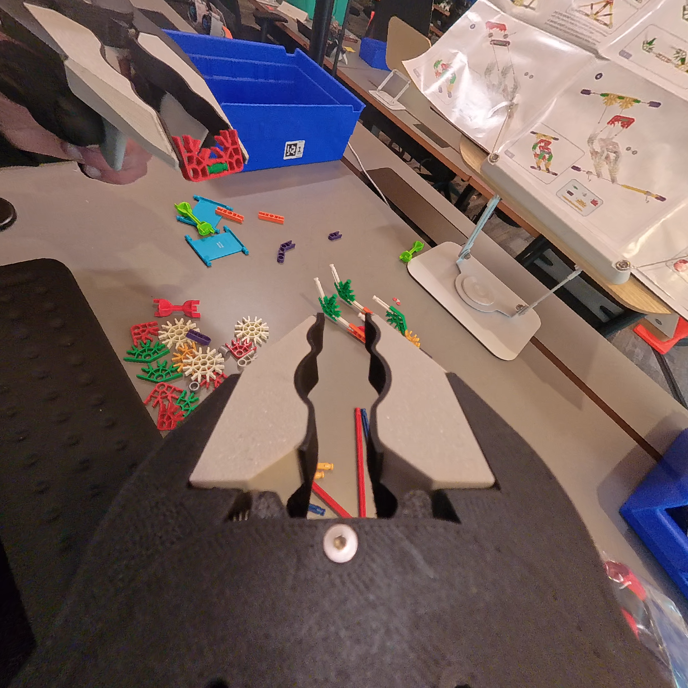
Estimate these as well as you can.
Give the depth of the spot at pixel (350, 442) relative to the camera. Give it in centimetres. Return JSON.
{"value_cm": 30.2}
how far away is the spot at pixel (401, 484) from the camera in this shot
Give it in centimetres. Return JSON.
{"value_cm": 7.0}
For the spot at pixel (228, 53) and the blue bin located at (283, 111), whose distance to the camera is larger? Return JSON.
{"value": "spot at pixel (228, 53)"}
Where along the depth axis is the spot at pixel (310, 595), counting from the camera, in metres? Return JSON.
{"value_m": 0.044}
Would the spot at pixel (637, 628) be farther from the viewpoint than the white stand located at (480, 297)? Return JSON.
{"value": false}
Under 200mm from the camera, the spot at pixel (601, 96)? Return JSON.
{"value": false}
